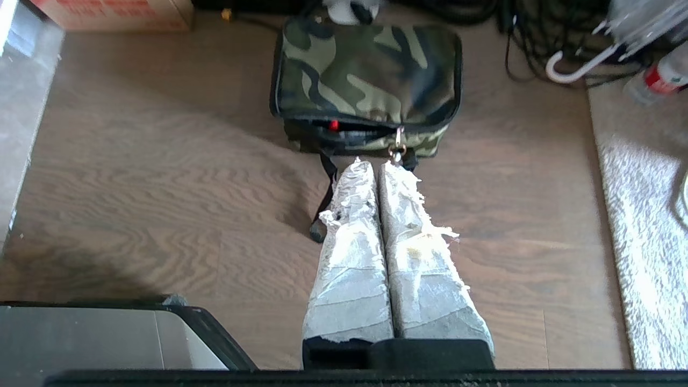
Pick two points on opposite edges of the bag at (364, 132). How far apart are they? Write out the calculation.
Physical size: about 26.6 cm
Opposite edges: (284, 128), (441, 137)
Size in pixels = sqrt((441 - 284)^2 + (137 - 128)^2) = 157 px
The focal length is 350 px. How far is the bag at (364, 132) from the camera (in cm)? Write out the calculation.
Distance from the camera = focal length * physical size / size in pixels = 350 * 26.6 / 157 = 59.3 cm
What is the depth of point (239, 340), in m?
0.638
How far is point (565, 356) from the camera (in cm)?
61.5
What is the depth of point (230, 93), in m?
0.757
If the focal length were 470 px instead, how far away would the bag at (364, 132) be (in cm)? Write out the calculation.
Distance from the camera = focal length * physical size / size in pixels = 470 * 26.6 / 157 = 79.6 cm
